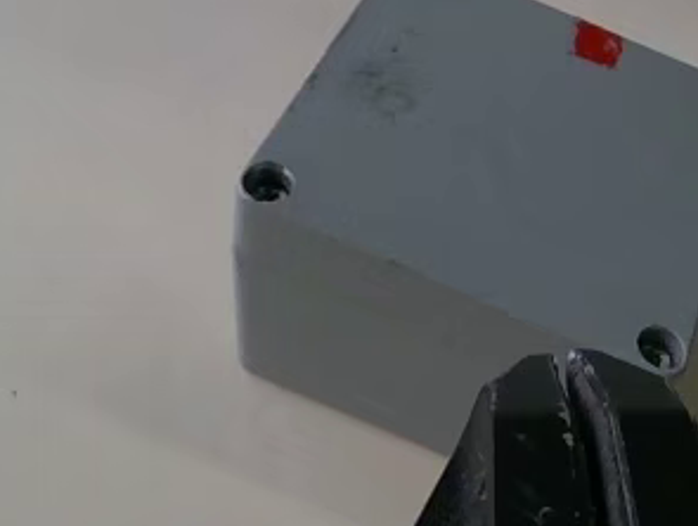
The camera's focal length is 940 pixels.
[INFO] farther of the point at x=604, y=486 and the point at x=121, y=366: The point at x=121, y=366.
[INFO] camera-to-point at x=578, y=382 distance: 84mm.
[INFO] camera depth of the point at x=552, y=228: 151mm.
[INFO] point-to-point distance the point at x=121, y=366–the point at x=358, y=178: 71mm.
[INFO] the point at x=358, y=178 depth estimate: 155mm.
